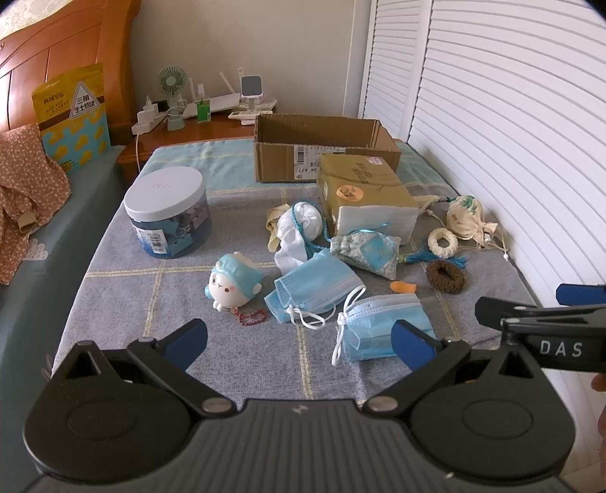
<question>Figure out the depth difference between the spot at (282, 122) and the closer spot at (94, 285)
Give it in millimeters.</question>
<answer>207 mm</answer>
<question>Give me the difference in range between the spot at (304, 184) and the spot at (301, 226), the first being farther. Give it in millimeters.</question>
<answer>122 mm</answer>
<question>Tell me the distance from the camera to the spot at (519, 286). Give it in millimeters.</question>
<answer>285 mm</answer>
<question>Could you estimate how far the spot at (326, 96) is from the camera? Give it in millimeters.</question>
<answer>994 mm</answer>
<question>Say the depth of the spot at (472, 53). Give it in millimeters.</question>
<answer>330 mm</answer>
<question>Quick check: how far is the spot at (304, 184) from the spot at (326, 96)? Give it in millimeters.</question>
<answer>775 mm</answer>
